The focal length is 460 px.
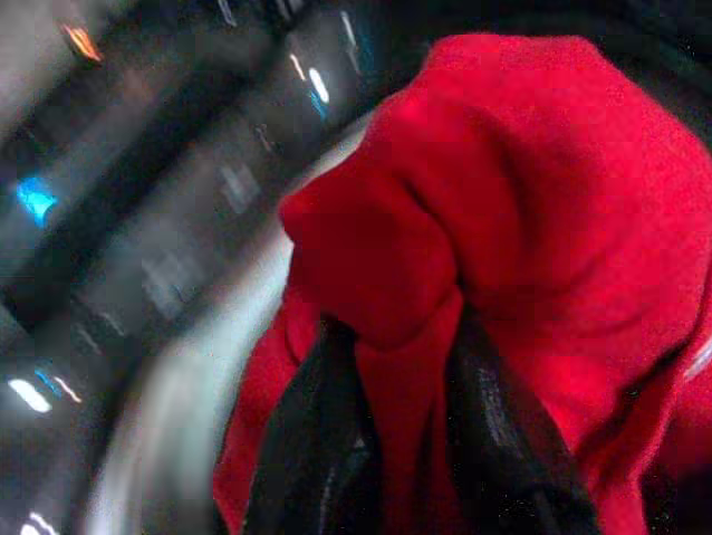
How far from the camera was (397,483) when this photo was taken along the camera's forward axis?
0.218ft

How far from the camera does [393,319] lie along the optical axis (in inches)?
2.74

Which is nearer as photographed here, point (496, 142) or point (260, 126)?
point (496, 142)

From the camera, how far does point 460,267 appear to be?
3.04 inches

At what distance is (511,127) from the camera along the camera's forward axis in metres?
0.074

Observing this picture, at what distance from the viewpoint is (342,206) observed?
0.073 metres

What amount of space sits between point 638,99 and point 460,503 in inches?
2.98

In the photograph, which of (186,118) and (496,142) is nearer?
(496,142)

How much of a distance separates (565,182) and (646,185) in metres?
0.016

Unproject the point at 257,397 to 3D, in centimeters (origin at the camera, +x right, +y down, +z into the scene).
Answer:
(-2.1, 2.8, 9.8)

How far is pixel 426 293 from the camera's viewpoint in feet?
0.232

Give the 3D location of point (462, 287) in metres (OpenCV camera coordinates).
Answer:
(0.019, 0.004, 0.079)

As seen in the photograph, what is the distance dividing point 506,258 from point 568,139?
22mm

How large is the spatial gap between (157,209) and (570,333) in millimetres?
287

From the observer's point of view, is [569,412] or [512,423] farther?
[569,412]

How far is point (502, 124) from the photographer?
7.5 cm

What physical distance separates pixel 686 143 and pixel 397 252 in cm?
5.9

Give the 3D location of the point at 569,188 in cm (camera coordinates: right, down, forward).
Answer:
(3.5, -1.3, 7.3)

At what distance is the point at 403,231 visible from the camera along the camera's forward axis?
70mm

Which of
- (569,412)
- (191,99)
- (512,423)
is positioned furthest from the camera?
(191,99)

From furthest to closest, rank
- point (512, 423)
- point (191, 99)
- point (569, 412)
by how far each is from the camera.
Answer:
1. point (191, 99)
2. point (569, 412)
3. point (512, 423)

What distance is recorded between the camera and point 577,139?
0.242 feet
